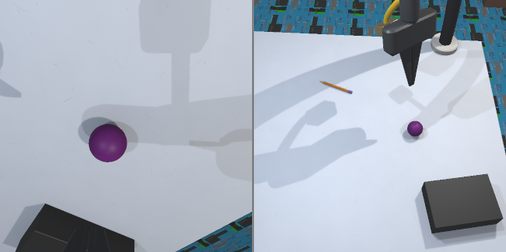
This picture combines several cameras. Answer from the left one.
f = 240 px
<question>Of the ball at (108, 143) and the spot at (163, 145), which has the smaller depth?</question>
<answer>The ball at (108, 143) is closest.</answer>
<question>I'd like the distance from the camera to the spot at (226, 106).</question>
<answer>258 millimetres from the camera.</answer>
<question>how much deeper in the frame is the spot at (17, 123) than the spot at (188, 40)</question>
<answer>Just about 57 millimetres.</answer>
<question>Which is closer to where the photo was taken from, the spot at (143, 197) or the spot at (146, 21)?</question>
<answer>That's the spot at (146, 21).</answer>
